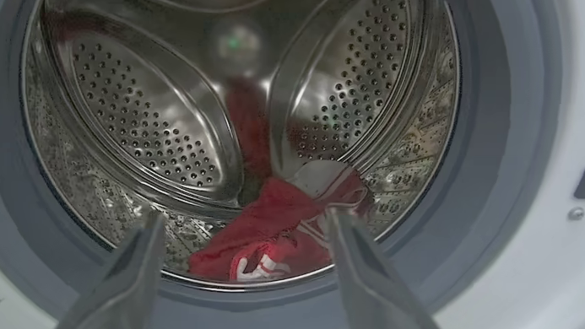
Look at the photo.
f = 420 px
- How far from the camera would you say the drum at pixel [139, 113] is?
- 61.2 centimetres.
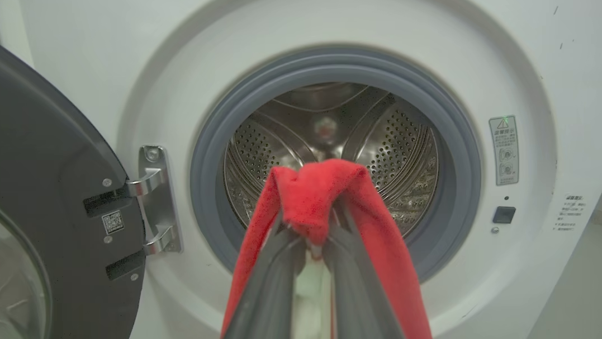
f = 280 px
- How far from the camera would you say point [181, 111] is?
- 30.2 centimetres.
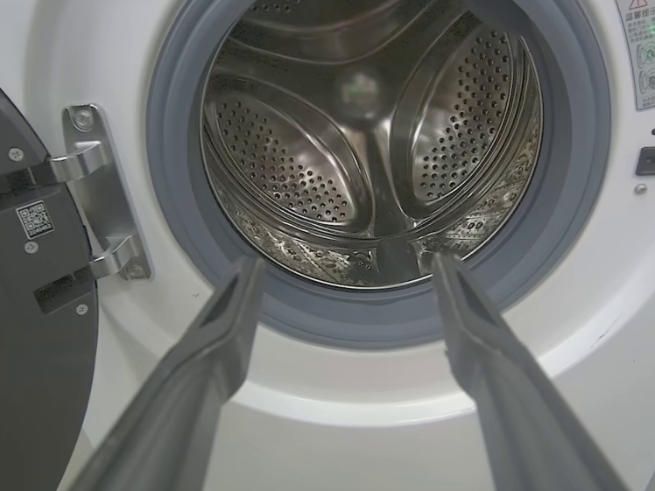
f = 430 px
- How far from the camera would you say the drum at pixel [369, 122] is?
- 68.3 centimetres.
